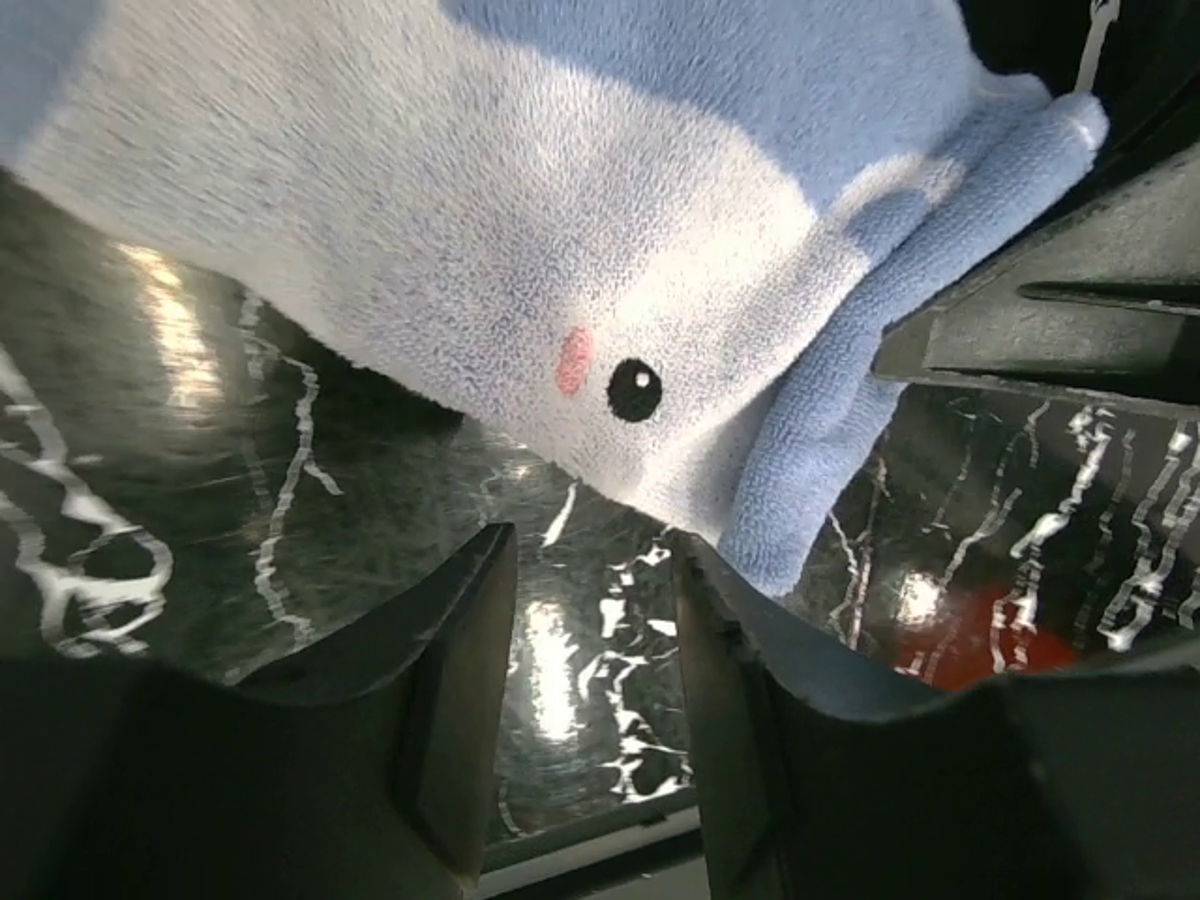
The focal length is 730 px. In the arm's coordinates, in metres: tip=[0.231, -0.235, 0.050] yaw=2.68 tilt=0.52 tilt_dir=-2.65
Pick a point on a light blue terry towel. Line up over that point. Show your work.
Light blue terry towel: pixel (630, 229)
Spot straight below the gripper: (544, 465)
Offset right in the image ≈ 0.010 m
Offset up in the image ≈ 0.062 m
Image right, in the arm's axes = (cos(yaw), sin(yaw)) = (cos(2.68), sin(2.68)) = (-0.895, 0.445)
Image up, in the arm's axes = (-sin(yaw), cos(yaw)) = (-0.445, -0.895)
Move = offset right × image right + offset up × image up = 0.010 × (-0.895, 0.445) + 0.062 × (-0.445, -0.895) = (-0.037, -0.051) m
Target = tip + move = (0.231, -0.235) + (-0.037, -0.051) = (0.194, -0.286) m
Length of the move = √((-0.037)² + (-0.051)²) = 0.063 m
Lined up before the move (within 0.02 m)? 0.063 ≥ 0.02, so no
